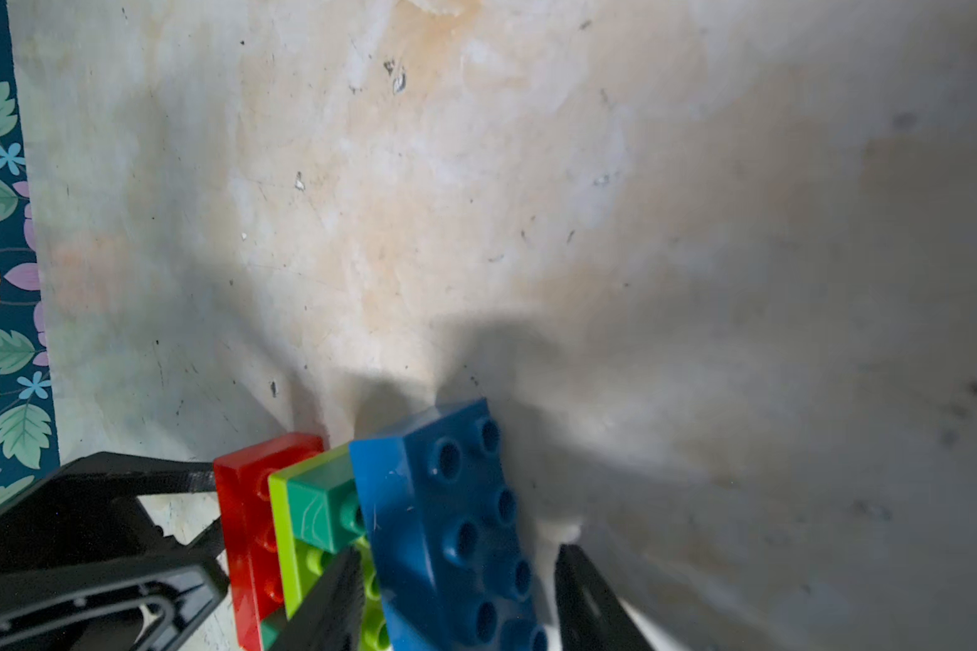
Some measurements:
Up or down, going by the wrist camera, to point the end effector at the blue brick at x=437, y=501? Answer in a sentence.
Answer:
The gripper should go up.
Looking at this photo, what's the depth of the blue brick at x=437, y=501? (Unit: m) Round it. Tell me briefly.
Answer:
0.09 m, roughly.
